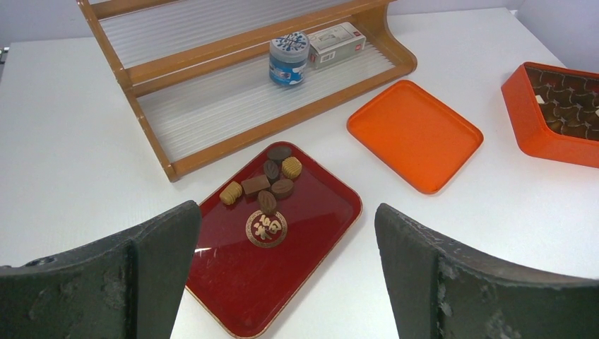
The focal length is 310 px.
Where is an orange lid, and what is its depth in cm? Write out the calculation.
Location: (410, 130)
Edges: (375, 98), (458, 169)
Span in pixels = sqrt((458 - 375)^2 + (169 - 98)^2) = 109 px
True span: about 18.8 cm
Depth = focal length * true span / span in pixels = 310 * 18.8 / 109 = 53.5 cm
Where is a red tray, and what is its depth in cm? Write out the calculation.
Location: (246, 279)
Edges: (202, 304), (318, 163)
Span in pixels = sqrt((318 - 202)^2 + (304 - 163)^2) = 183 px
True span: about 24.3 cm
Depth = focal length * true span / span in pixels = 310 * 24.3 / 183 = 41.2 cm
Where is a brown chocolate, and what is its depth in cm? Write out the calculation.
Location: (256, 183)
Edges: (244, 190), (267, 180)
Span in pixels = sqrt((267 - 244)^2 + (190 - 180)^2) = 25 px
True span: about 3.5 cm
Depth = focal length * true span / span in pixels = 310 * 3.5 / 25 = 43.4 cm
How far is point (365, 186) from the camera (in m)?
0.47
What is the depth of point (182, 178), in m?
0.44
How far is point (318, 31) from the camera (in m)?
0.56
